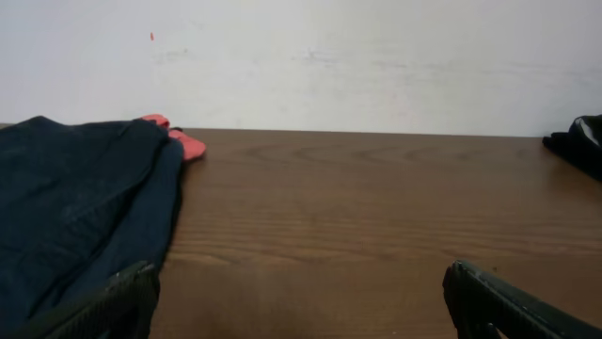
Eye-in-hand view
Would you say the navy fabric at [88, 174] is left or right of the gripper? Left
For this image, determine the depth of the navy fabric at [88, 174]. 0.365 metres
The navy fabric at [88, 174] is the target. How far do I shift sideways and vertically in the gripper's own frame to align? 0.259 metres to the left, then 0.094 metres down
